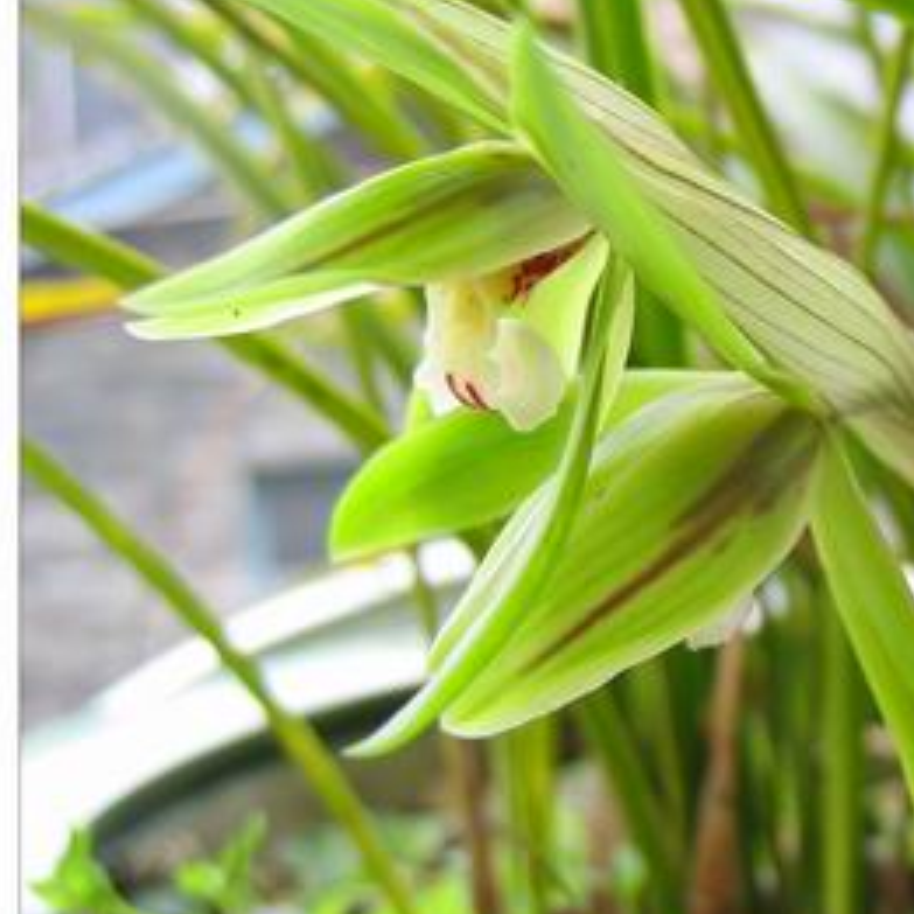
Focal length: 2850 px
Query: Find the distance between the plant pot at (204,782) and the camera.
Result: 35.5cm.
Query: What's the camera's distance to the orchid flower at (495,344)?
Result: 20.4cm.
